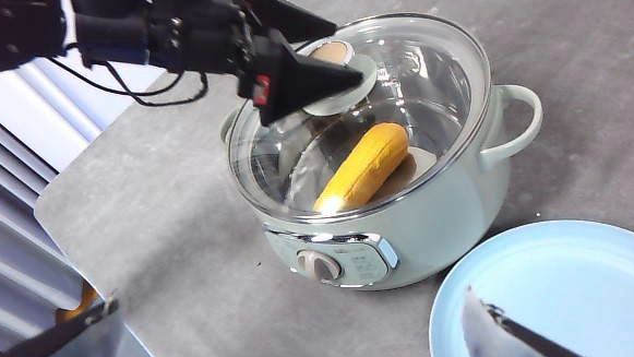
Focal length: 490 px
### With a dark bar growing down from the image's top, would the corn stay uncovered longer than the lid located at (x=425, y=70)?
Yes.

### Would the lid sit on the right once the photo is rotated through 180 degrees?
No.

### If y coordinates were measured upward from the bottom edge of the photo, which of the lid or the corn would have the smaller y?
The corn.

